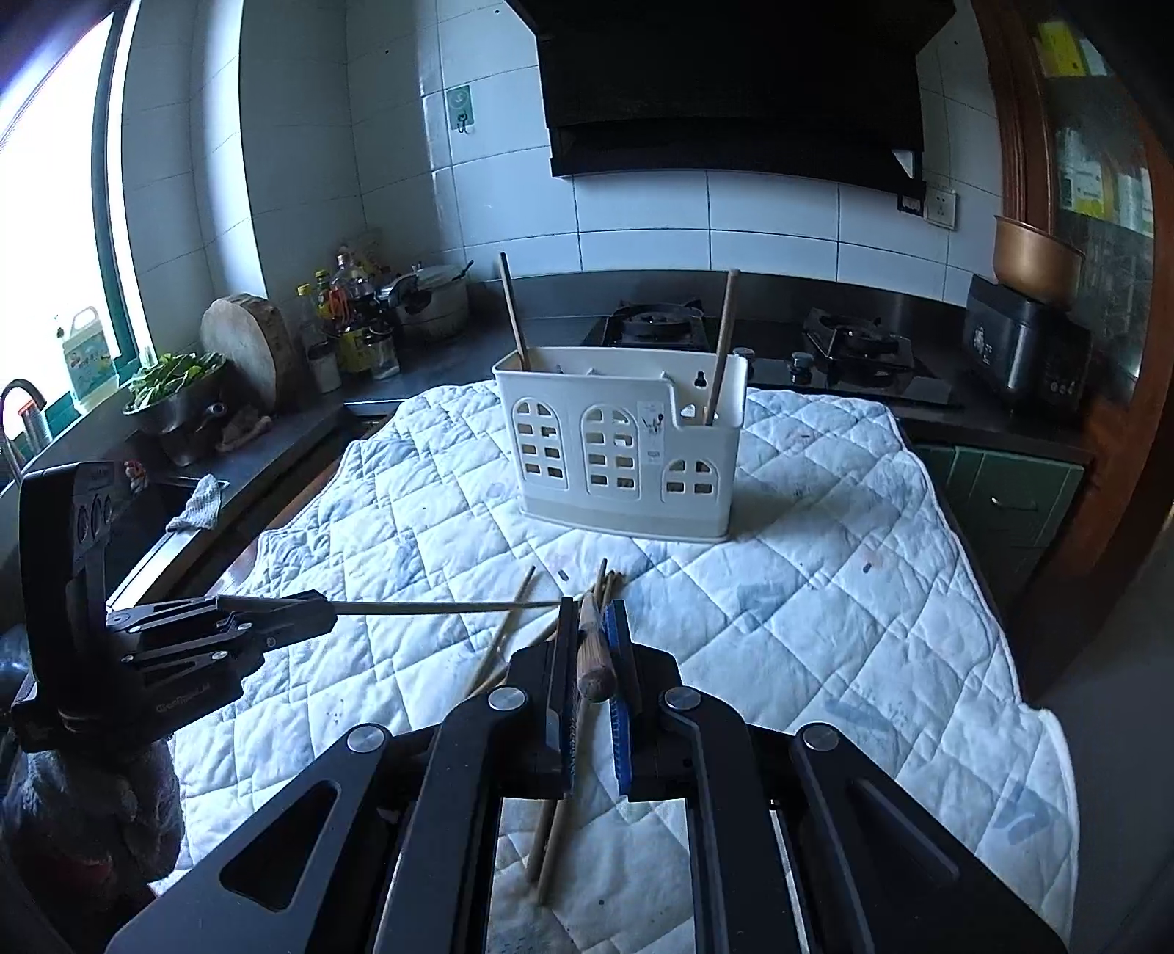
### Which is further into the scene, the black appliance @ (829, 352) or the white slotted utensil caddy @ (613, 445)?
The black appliance

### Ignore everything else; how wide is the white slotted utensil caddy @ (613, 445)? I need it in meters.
0.183 m

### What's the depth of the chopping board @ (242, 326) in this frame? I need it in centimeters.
67.8 cm

